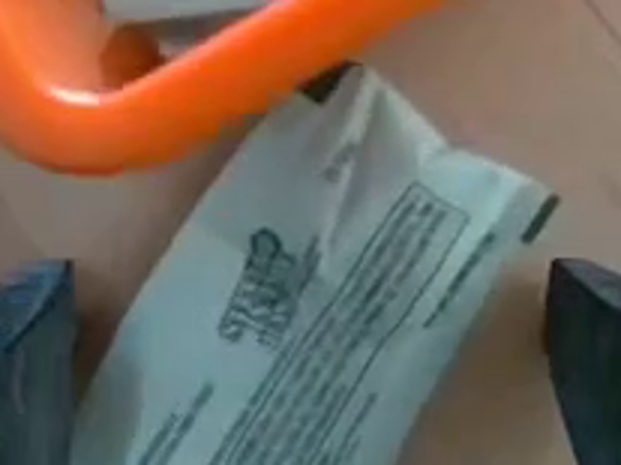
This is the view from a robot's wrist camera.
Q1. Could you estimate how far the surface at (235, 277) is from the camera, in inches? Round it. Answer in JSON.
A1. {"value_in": 4}

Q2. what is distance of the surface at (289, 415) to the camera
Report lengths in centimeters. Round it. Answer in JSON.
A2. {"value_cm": 11}

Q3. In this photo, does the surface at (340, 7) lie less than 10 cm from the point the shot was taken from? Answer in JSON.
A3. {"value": true}

